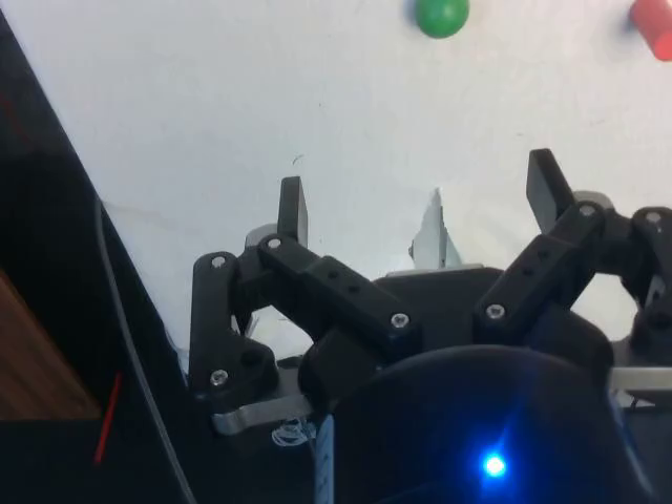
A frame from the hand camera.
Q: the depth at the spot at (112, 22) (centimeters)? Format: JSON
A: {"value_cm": 55.3}
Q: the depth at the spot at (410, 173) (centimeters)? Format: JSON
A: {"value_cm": 67.4}
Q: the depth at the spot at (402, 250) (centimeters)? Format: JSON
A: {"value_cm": 76.4}
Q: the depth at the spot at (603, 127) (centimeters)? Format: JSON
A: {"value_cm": 62.9}
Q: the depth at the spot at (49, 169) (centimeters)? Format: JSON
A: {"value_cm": 126.6}
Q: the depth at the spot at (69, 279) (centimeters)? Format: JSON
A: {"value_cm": 122.7}
